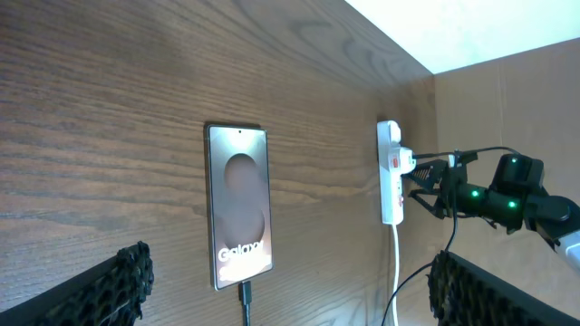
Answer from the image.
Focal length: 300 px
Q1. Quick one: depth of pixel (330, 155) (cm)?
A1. 45.9 centimeters from the camera.

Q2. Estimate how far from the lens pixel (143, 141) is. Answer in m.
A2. 0.247 meters or so.

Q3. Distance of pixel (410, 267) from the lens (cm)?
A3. About 68.9 centimeters from the camera.

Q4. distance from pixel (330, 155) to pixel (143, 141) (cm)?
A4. Roughly 28.1 centimeters.

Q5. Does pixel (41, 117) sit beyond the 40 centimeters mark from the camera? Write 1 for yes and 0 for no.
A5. 0

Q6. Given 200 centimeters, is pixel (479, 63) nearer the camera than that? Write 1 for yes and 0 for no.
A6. 1

